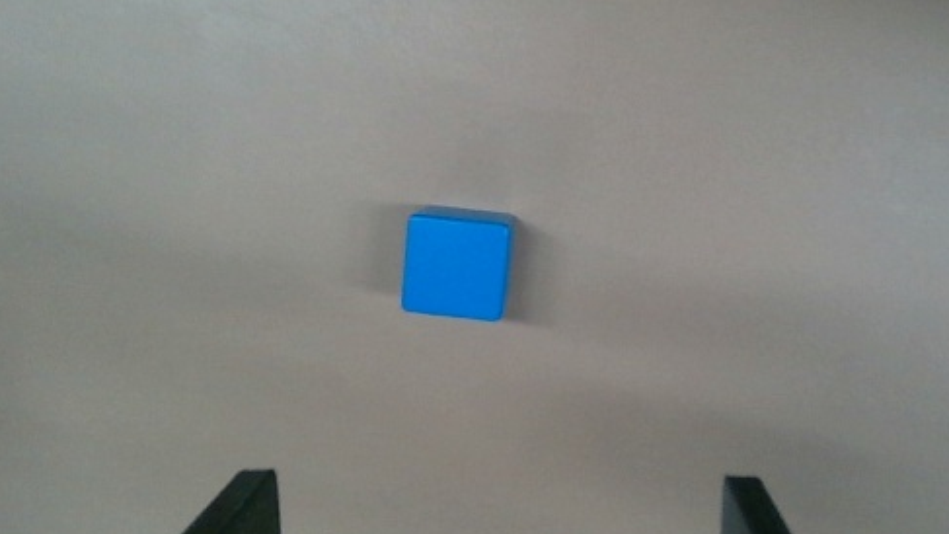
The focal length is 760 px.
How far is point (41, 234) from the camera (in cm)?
41.4
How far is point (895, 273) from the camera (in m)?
0.42
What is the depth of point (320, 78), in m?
0.41
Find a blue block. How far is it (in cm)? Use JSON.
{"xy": [456, 275], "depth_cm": 36.8}
